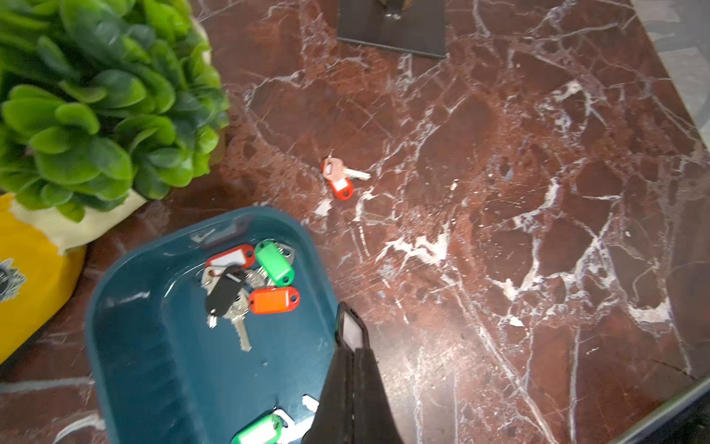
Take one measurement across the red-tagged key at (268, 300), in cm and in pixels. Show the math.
Real size ≈ 4.7 cm
Opposite edges: (249, 302), (299, 298)
Apparent size = √((299 - 249)² + (302 - 298)²) = 50 px
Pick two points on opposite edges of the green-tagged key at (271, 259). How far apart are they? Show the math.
Real size ≈ 5.0 cm
Opposite edges: (259, 242), (289, 284)
Apparent size = √((289 - 259)² + (284 - 242)²) = 52 px
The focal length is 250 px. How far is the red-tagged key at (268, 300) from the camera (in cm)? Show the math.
Distance from the camera = focal length × real size / apparent size = 250 × 4.7 / 50 = 23.5 cm
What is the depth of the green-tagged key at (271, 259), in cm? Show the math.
Distance from the camera = focal length × real size / apparent size = 250 × 5.0 / 52 = 24.0 cm
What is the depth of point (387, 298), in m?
0.266
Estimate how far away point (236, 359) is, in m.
0.234
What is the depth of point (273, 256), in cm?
24.7
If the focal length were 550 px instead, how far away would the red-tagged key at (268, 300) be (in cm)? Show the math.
Distance from the camera = focal length × real size / apparent size = 550 × 4.7 / 50 = 51.7 cm
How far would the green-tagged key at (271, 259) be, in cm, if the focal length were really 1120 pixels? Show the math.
Distance from the camera = focal length × real size / apparent size = 1120 × 5.0 / 52 = 107.7 cm
